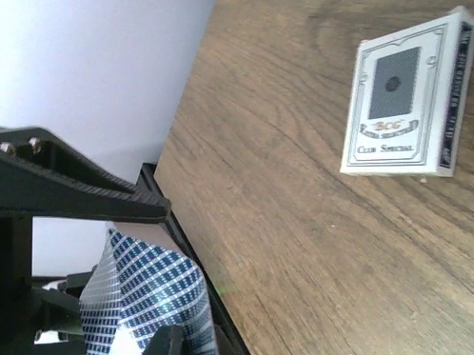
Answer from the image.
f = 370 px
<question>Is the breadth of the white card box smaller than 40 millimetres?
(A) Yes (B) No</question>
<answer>(B)</answer>
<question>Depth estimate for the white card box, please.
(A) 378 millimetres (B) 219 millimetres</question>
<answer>(B)</answer>
